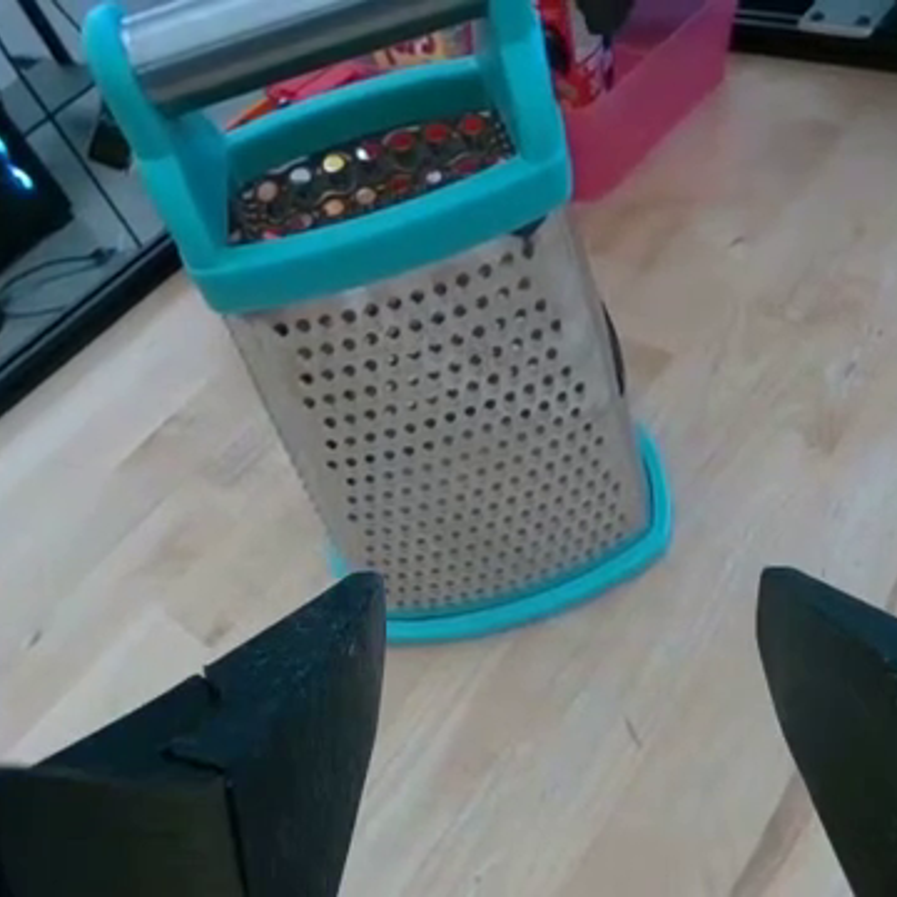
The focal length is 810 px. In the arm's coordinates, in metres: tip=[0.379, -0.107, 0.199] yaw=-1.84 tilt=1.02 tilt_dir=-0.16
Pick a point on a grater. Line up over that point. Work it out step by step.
Grater: pixel (367, 215)
Spot straight below the gripper: (628, 885)
Offset right in the picture ≈ -0.049 m
Offset up in the picture ≈ 0.129 m
Picture right, in the arm's axes = (cos(yaw), sin(yaw)) = (cos(-1.84), sin(-1.84)) = (-0.266, -0.964)
Picture up, in the arm's axes = (-sin(yaw), cos(yaw)) = (0.964, -0.266)
Move = offset right × picture right + offset up × picture up = -0.049 × (-0.266, -0.964) + 0.129 × (0.964, -0.266) = (0.137, 0.013) m
Goal = tip + move = (0.379, -0.107) + (0.137, 0.013) = (0.516, -0.094) m
Distance to move = √(0.137² + 0.013²) = 0.138 m
Already lined up (within 0.02 m)? 0.138 ≥ 0.02, so no
